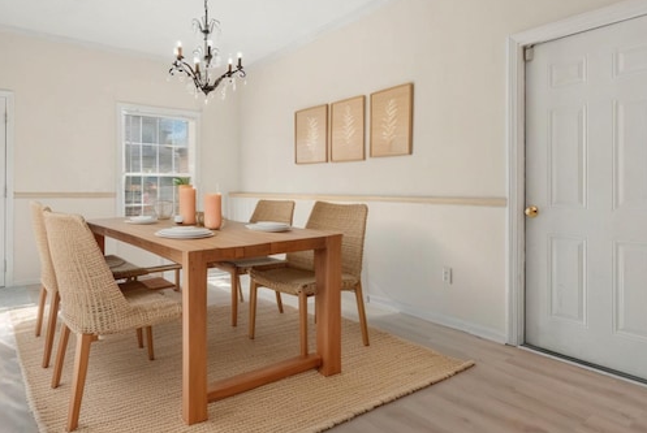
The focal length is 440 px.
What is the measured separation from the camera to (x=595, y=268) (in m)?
2.47

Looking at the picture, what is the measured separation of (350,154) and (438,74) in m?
1.10

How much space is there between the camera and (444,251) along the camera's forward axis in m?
3.20

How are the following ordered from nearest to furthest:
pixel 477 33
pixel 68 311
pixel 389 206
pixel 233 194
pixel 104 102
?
pixel 68 311 → pixel 477 33 → pixel 389 206 → pixel 104 102 → pixel 233 194

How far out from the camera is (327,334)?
90.7 inches

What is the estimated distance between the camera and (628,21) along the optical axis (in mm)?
2248

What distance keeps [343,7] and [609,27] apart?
2.14 meters

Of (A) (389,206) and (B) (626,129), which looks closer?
(B) (626,129)

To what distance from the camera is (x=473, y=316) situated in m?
3.04

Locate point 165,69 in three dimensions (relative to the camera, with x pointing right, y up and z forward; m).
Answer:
(-1.88, 1.75, 5.10)

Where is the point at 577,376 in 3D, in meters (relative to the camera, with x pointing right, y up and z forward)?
(1.34, -0.84, 2.36)

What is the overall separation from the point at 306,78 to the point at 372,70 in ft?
3.34

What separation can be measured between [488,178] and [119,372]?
8.16 feet

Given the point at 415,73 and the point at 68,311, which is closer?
the point at 68,311

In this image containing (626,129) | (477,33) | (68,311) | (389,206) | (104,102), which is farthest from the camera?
(104,102)

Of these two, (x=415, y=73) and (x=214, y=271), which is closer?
(x=415, y=73)

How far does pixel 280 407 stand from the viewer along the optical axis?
1992 mm

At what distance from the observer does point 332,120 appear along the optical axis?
417 cm

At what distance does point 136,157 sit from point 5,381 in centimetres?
324

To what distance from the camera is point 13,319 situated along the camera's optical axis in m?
3.26

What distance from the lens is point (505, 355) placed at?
2.64m

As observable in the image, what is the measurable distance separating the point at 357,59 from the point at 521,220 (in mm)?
2060

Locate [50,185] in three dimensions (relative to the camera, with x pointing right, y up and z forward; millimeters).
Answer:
(-2815, 325, 4447)
